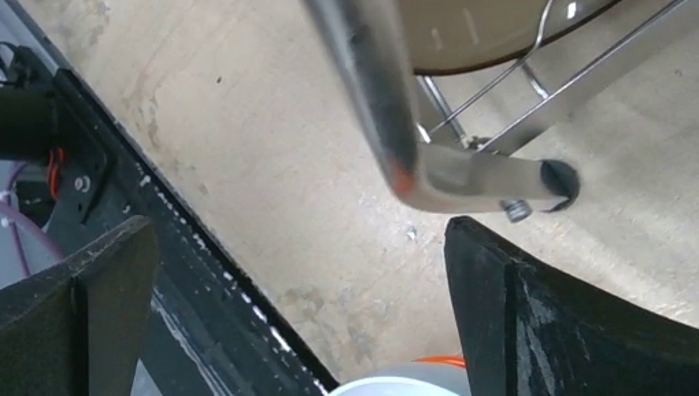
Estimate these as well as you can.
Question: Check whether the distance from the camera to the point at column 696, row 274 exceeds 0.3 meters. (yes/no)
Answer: no

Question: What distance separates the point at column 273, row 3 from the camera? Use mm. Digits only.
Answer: 367

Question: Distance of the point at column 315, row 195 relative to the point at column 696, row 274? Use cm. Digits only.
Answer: 19.1

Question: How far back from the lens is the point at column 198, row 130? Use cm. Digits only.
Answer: 40.9

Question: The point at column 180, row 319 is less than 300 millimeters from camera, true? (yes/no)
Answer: no

